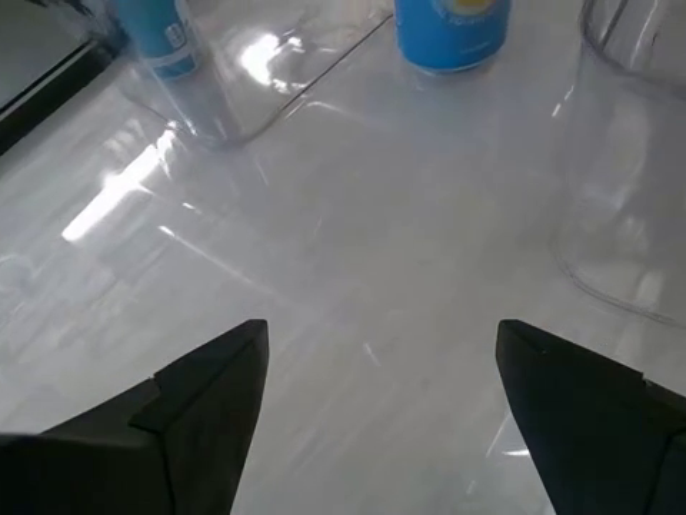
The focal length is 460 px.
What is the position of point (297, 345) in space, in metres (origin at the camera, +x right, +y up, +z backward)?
(-0.020, -0.039, -0.205)

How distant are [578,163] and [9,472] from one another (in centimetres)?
24.7

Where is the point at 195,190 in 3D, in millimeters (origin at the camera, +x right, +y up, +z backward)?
(-85, 38, -269)

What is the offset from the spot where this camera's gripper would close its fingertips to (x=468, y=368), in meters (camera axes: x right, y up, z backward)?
(0.039, -0.024, -0.075)

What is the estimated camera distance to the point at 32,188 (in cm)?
29.9

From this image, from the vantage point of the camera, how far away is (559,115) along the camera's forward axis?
246 mm

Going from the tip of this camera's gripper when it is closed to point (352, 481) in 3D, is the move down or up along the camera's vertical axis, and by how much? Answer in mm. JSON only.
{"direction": "down", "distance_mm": 63}

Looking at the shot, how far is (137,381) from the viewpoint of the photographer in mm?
211

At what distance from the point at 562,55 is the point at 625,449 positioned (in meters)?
0.268

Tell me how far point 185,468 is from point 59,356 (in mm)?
200

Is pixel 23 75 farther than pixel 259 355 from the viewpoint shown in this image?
Yes

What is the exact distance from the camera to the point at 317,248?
9.06 inches

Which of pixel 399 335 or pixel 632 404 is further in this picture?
pixel 399 335

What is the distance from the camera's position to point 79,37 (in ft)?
1.195

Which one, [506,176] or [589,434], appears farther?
[506,176]

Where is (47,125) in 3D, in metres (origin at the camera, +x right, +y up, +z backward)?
(-0.213, 0.095, -0.334)

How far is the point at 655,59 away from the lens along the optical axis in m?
0.254

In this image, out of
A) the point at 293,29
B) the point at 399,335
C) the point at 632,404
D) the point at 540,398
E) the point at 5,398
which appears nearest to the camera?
the point at 632,404

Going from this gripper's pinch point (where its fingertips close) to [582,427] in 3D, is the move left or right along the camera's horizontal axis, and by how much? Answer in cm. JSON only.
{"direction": "right", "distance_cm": 2.8}

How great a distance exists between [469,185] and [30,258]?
0.814 ft

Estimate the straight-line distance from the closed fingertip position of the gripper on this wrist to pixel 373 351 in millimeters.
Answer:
90

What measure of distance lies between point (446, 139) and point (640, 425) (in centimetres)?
21.0

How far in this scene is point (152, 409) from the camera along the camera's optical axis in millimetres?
64

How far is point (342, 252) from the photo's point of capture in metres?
0.226

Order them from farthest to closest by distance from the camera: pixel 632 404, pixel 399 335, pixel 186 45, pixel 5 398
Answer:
pixel 186 45 → pixel 5 398 → pixel 399 335 → pixel 632 404

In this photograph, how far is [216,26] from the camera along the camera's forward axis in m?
0.361
